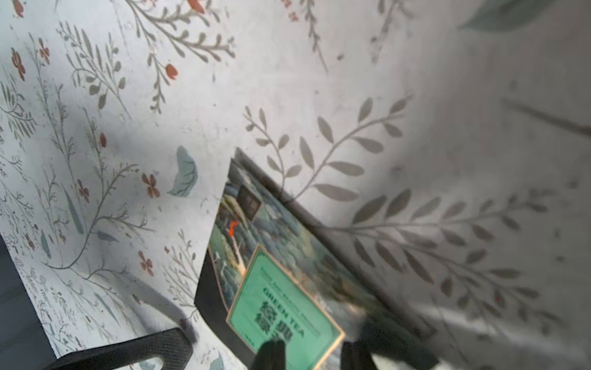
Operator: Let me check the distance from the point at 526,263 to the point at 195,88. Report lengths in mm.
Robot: approximately 104 mm
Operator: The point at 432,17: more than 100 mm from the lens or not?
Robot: nope
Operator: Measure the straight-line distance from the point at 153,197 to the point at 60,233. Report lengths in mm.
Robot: approximately 166 mm
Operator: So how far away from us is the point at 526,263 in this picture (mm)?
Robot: approximately 70 mm
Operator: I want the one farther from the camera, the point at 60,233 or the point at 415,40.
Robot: the point at 60,233
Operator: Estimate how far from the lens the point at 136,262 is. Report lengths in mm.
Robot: approximately 203 mm
